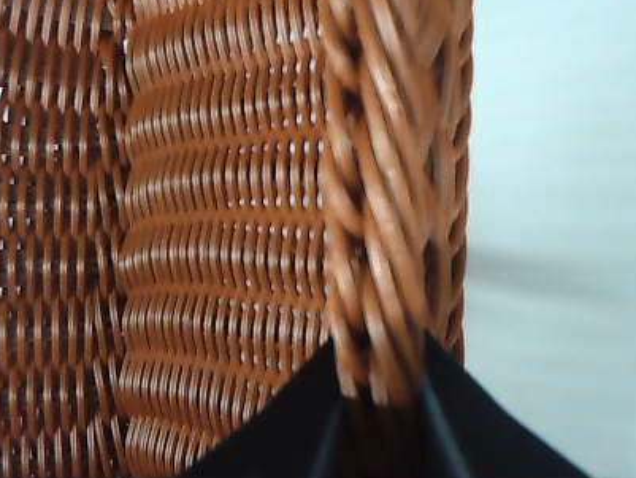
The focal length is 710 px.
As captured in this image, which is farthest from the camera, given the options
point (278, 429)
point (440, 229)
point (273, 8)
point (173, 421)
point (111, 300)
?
point (111, 300)

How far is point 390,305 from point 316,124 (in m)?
0.10

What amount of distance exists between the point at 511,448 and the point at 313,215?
11.1 centimetres

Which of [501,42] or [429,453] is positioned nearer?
[429,453]

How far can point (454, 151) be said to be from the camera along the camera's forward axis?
0.13 meters

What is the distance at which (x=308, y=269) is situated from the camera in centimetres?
19.3

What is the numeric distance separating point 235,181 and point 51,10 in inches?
3.56

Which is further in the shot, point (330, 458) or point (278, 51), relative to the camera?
point (278, 51)

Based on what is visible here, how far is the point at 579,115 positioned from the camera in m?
0.27

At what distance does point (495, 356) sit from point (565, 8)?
0.14 m

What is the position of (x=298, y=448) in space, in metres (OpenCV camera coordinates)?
(-0.002, 0.026, 0.089)

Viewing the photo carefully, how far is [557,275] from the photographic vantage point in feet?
0.85

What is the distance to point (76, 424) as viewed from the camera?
0.24 metres

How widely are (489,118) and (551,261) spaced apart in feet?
0.22

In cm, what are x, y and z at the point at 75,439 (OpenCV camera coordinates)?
(-7.8, 6.4, 24.3)

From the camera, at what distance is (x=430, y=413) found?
10.1cm

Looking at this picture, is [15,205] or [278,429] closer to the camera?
[278,429]

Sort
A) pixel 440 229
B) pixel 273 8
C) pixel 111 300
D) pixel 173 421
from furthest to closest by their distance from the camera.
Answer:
pixel 111 300 → pixel 173 421 → pixel 273 8 → pixel 440 229

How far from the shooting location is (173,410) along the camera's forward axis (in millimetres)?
228

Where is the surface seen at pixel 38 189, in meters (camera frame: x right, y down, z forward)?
(-0.090, -0.016, 0.243)

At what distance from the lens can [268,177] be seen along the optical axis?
203 millimetres

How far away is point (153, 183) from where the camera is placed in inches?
9.51

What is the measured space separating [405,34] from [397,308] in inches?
1.60
